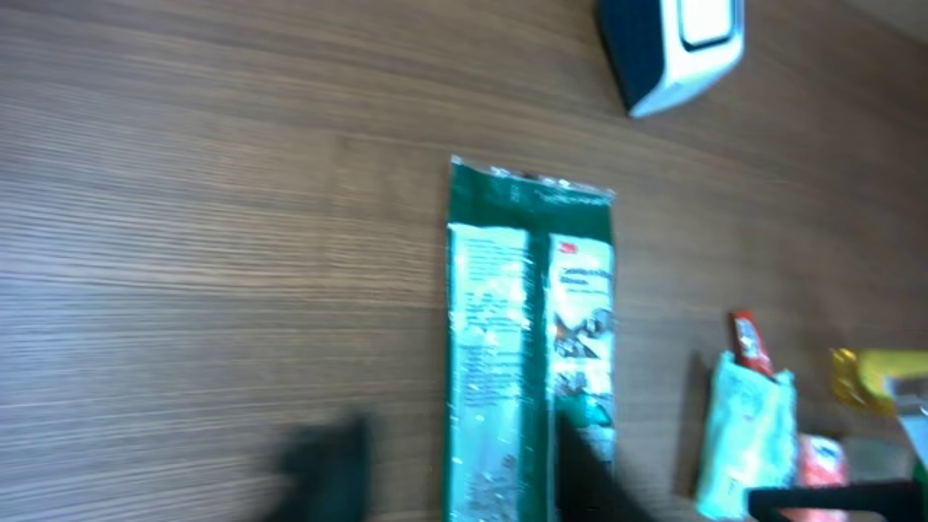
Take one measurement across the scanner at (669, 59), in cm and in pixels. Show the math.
Physical size ≈ 10.2 cm
Edge pixels: (608, 59), (741, 59)
Size in pixels = 741 − 608 = 133 px
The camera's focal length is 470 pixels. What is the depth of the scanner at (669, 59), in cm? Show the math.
Distance = focal length × physical size / size in pixels = 470 × 10.2 / 133 = 36.0 cm
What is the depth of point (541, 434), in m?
0.307
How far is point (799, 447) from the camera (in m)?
0.396
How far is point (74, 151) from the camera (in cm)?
23.2
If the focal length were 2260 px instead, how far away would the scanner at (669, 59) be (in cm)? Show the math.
Distance = focal length × physical size / size in pixels = 2260 × 10.2 / 133 = 173.3 cm
